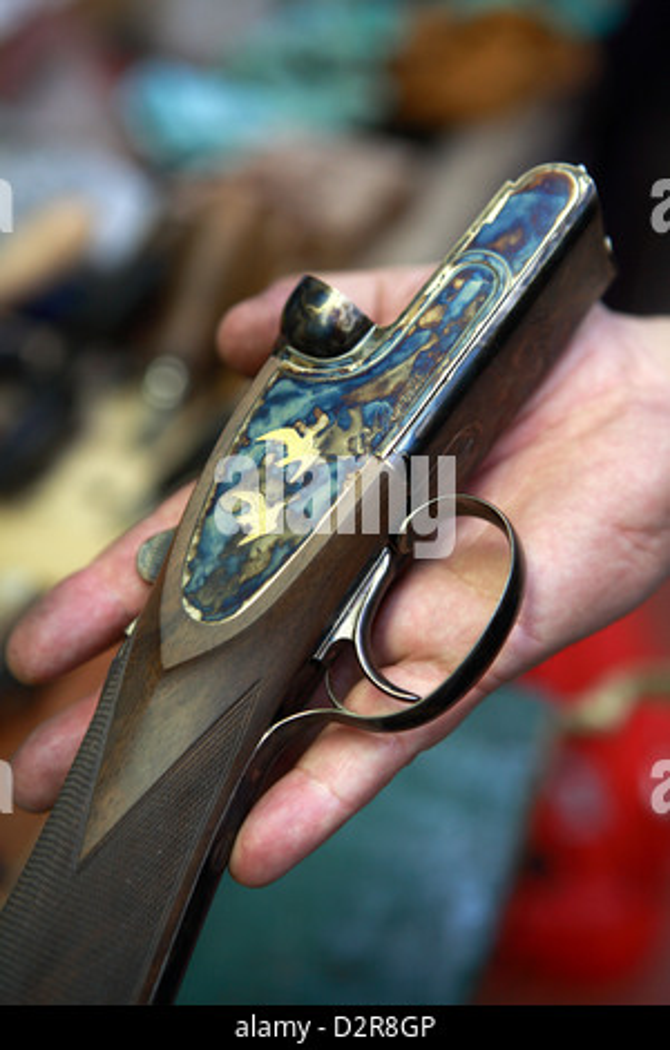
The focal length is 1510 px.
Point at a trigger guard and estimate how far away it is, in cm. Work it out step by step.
Location: (467, 664)
Edge pixels: (371, 731), (512, 526)
Span in the image = sqrt((512 - 371)**2 + (731 - 526)**2) = 249 px
True span ~ 5.8 cm
Depth = focal length * true span / span in the image = 1510 * 5.8 / 249 = 35.2 cm
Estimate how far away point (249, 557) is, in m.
0.357
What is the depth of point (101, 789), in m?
0.343
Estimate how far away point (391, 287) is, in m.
0.451
